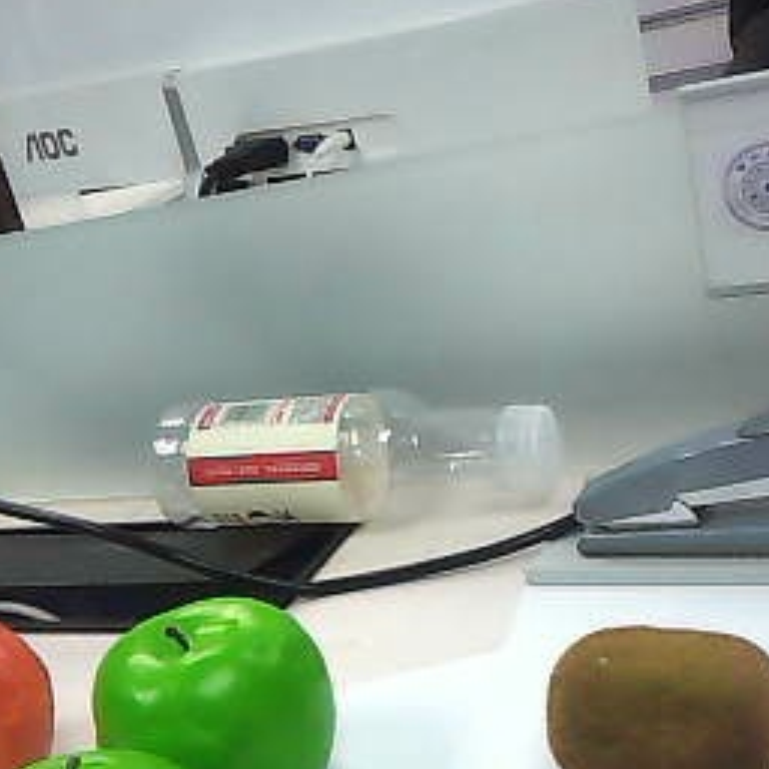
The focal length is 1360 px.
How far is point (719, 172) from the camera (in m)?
0.561
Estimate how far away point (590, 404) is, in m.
0.642
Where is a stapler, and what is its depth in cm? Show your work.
Pixel: (764, 488)
Endpoints: (753, 420), (756, 555)
Apparent span = sqrt((756 - 753)^2 + (555 - 420)^2) = 135 px
Real span: about 5.3 cm
Depth = focal length * real span / apparent span = 1360 * 5.3 / 135 = 53.4 cm
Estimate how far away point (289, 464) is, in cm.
65.2
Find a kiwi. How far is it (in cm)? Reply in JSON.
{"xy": [665, 716], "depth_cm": 39.0}
